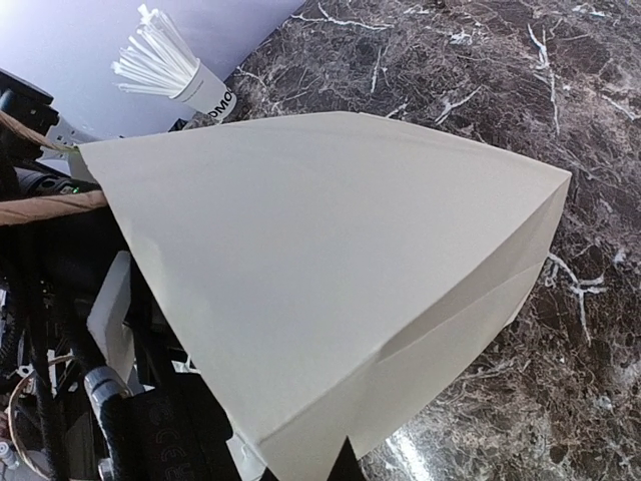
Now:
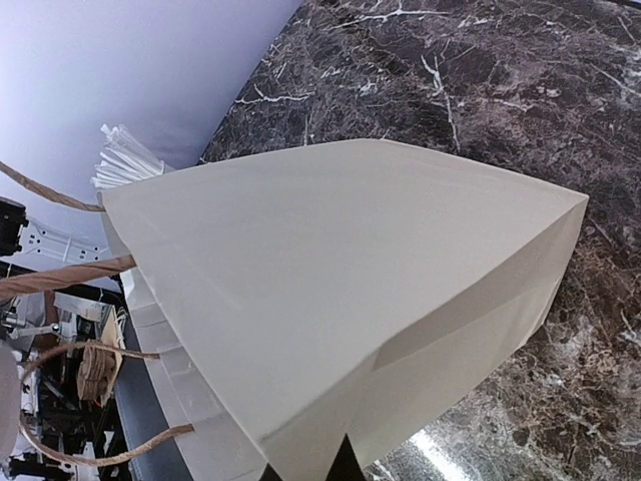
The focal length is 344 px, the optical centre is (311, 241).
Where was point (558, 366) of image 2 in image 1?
[612, 389]
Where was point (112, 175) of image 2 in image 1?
[137, 64]
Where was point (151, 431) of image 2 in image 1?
on the gripper
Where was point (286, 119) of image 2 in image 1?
[354, 46]
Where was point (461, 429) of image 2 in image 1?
[499, 433]
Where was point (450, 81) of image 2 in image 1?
[557, 60]
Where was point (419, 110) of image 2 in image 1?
[518, 78]
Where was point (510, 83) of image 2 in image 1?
[621, 85]
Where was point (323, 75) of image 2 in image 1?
[406, 11]
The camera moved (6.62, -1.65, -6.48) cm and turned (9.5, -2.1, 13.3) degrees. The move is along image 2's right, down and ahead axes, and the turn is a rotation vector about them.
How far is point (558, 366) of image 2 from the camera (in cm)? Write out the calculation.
Match in image 1: (612, 389)
Lens distortion: too large to triangulate
Depth by eye ≈ 21.9 cm
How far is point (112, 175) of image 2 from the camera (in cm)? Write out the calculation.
Match in image 1: (137, 64)
Lens distortion: too large to triangulate
Depth by eye ≈ 63.0 cm
